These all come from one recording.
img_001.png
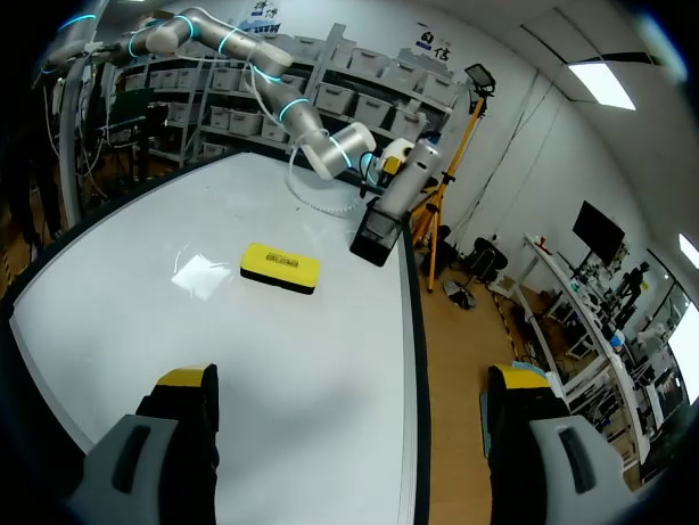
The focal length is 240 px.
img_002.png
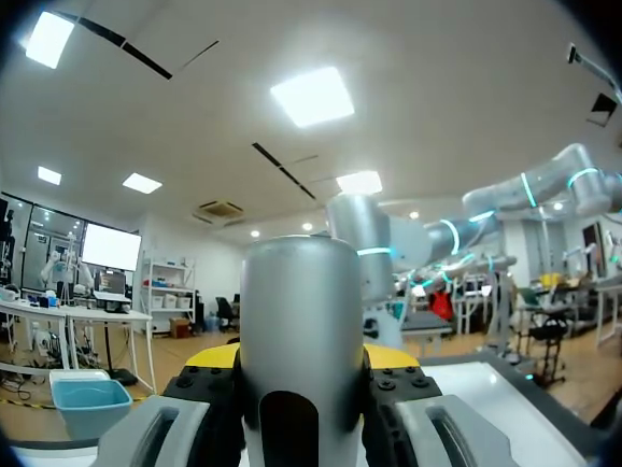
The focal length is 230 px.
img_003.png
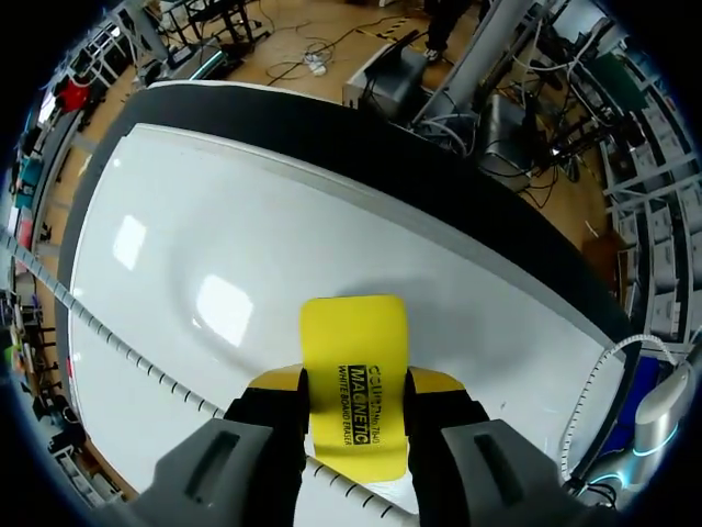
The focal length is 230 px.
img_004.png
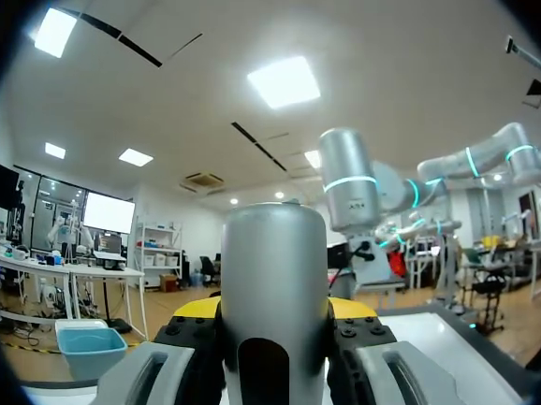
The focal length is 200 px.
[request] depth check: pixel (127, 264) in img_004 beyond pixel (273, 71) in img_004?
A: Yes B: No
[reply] A
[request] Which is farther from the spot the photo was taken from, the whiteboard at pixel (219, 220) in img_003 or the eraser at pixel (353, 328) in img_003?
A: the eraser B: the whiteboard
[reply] B
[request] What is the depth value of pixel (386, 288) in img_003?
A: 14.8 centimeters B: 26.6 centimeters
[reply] A
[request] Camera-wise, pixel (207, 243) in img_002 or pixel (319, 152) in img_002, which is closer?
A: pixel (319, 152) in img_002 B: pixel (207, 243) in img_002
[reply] A
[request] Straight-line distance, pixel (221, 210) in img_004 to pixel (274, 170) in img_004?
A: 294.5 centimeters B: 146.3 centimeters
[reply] A
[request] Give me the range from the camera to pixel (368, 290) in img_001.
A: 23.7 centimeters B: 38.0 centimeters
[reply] B
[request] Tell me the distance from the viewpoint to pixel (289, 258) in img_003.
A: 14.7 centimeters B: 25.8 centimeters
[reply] A
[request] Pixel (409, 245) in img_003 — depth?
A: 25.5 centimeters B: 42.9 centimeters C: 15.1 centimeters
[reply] C
